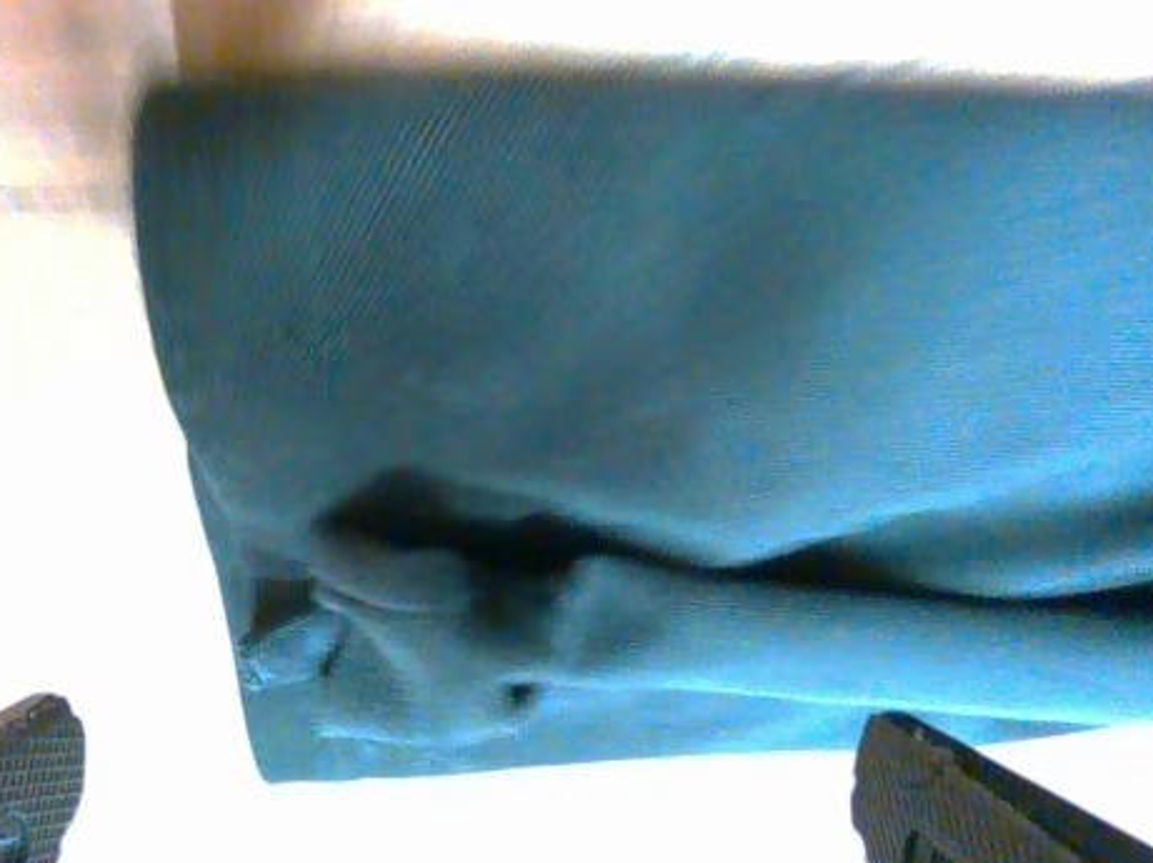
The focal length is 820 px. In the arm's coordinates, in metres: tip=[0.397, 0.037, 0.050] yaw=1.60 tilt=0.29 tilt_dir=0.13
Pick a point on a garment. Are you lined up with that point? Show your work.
Garment: at (716, 388)
Where the gripper would land: (459, 472)
Error right in the image: about 0.037 m
Error up in the image: about 0.016 m
Image right, in the arm's axes = (cos(yaw), sin(yaw)) = (cos(1.60), sin(1.60)) = (-0.029, 1.000)
Image up, in the arm's axes = (-sin(yaw), cos(yaw)) = (-1.000, -0.029)
Move = error right * image right + error up * image up = 0.037 * (-0.029, 1.000) + 0.016 * (-1.000, -0.029) = (-0.017, 0.037) m
Target = tip + move = (0.397, 0.037) + (-0.017, 0.037) = (0.380, 0.074) m
Length of the move = sqrt((-0.017)^2 + 0.037^2) = 0.041 m
Lined up (within 0.02 m)? 0.041 >= 0.02, so no
